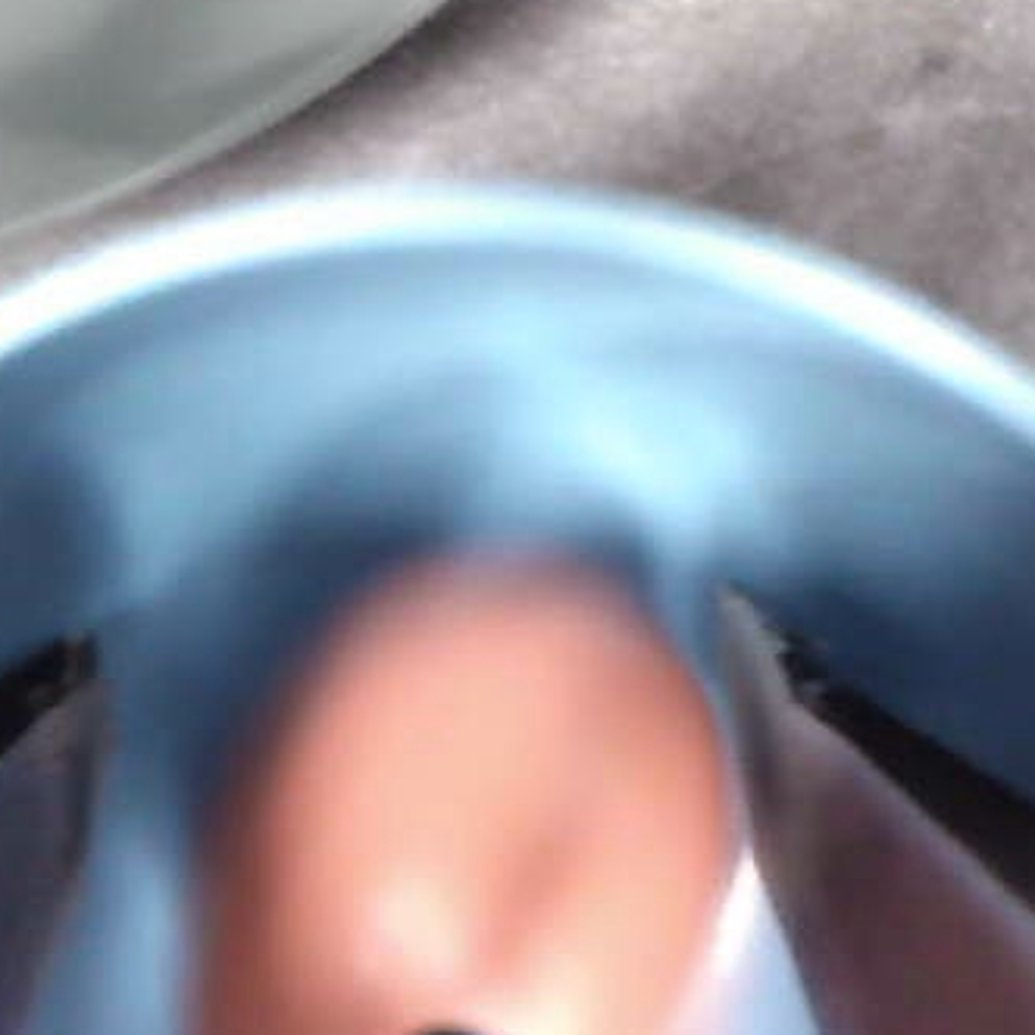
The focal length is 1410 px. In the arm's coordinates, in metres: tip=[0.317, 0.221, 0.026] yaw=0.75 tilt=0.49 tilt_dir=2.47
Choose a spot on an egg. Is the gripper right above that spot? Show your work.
Egg: pixel (451, 855)
Spot straight below the gripper: (427, 671)
Offset right in the image: about 0.004 m
Offset up in the image: about -0.013 m
Image right, in the arm's axes = (cos(yaw), sin(yaw)) = (cos(0.75), sin(0.75)) = (0.732, 0.682)
Image up, in the arm's axes = (-sin(yaw), cos(yaw)) = (-0.682, 0.732)
Move = offset right * image right + offset up * image up = 0.004 * (0.732, 0.682) + (-0.013) * (-0.682, 0.732) = (0.012, -0.007) m
Target = tip + move = (0.317, 0.221) + (0.012, -0.007) = (0.329, 0.214) m
Distance to move = sqrt(0.012^2 + (-0.007)^2) = 0.014 m
Lined up (within 0.02 m)? 0.014 < 0.02, so yes
